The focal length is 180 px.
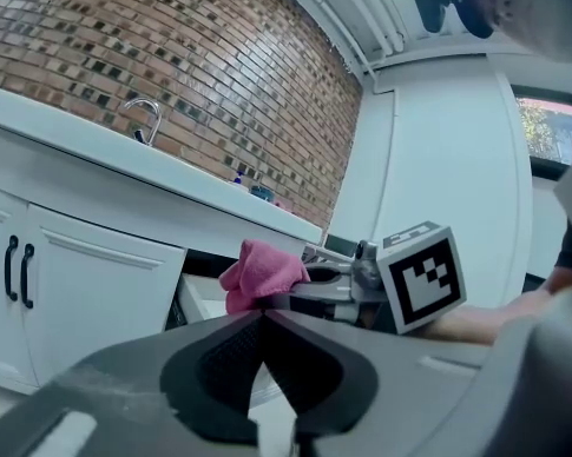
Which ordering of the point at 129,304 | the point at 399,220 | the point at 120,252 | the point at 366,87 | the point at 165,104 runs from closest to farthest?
the point at 120,252
the point at 129,304
the point at 165,104
the point at 399,220
the point at 366,87

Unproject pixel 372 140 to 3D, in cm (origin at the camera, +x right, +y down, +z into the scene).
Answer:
(76.0, -73.8, 139.6)

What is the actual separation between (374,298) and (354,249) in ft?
2.737

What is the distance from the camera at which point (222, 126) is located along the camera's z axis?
721 millimetres

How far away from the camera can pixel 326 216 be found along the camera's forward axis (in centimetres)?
143.0

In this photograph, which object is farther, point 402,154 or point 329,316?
point 402,154

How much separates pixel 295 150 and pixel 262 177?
0.308 metres

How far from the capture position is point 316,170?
1.237 m

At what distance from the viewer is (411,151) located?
1.168 m

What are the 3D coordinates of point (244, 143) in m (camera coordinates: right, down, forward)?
(-0.199, -0.433, 0.820)

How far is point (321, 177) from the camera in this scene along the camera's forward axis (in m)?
1.286

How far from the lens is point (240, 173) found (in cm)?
72.2

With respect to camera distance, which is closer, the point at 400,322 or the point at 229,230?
the point at 400,322

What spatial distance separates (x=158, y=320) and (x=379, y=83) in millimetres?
2365

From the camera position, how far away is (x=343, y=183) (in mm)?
1488

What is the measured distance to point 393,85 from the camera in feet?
4.369

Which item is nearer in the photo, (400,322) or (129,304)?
(400,322)

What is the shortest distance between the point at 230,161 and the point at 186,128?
0.255 metres

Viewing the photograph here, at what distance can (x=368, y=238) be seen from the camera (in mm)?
1272

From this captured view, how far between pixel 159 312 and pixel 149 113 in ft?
2.374

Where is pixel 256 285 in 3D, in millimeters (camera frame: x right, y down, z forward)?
(-24, 49, 145)

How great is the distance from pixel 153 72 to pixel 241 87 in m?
0.425

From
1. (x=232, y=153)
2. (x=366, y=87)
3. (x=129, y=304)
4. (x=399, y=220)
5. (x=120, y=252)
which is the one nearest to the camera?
(x=120, y=252)
